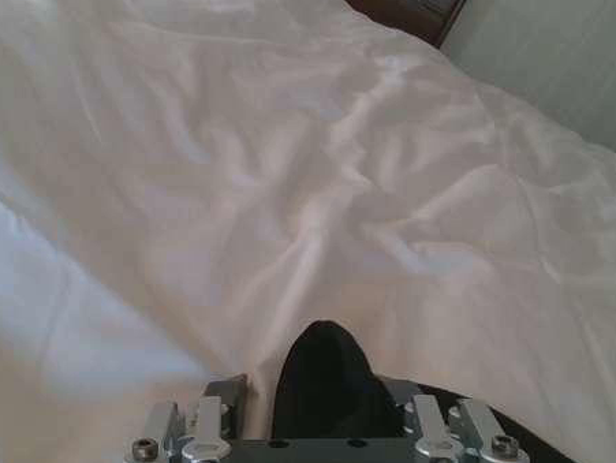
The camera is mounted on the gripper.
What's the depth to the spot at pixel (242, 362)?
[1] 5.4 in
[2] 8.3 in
[2] 8.3 in

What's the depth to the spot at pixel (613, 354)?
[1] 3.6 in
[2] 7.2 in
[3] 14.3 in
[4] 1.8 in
[3] 14.3 in

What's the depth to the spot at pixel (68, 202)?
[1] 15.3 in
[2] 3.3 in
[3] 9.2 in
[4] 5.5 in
[3] 9.2 in

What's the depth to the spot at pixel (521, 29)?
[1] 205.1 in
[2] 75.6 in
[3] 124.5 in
[3] 124.5 in

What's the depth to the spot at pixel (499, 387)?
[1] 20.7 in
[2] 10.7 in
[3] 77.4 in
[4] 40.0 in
[2] 10.7 in

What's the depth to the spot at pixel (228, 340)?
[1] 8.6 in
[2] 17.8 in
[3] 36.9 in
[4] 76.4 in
[1] 8.6 in

